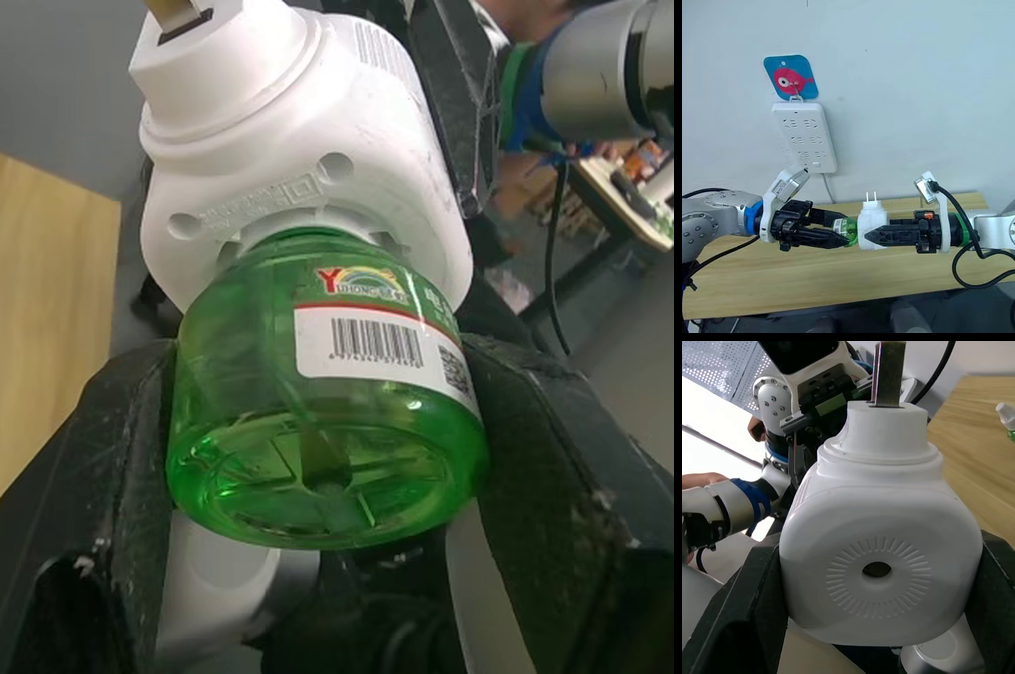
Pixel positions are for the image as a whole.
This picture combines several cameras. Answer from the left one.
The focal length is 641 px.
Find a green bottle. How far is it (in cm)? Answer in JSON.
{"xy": [317, 427], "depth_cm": 7.1}
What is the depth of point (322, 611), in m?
0.38
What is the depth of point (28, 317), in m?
0.42
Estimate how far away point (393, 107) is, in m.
0.10
